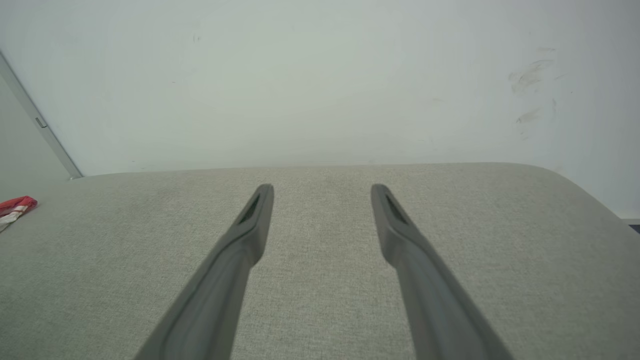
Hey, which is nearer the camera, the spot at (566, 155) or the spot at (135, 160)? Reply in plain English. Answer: Comparing the spot at (566, 155) and the spot at (135, 160), the smaller distance from the camera belongs to the spot at (566, 155).
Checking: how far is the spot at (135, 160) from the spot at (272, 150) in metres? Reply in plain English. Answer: A straight line from the spot at (135, 160) to the spot at (272, 150) would be 0.484 metres long.
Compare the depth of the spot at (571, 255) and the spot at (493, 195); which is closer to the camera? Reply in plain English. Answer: Looking at the spot at (571, 255) and the spot at (493, 195), what sits nearer the lens is the spot at (571, 255).
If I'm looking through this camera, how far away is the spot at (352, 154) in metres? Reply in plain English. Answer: The distance from the camera to the spot at (352, 154) is 0.652 metres.
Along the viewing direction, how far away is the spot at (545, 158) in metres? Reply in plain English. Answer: From the lens, the spot at (545, 158) is about 0.577 metres away.
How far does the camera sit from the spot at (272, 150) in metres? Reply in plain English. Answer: Measured from the camera, the spot at (272, 150) is 0.683 metres away.
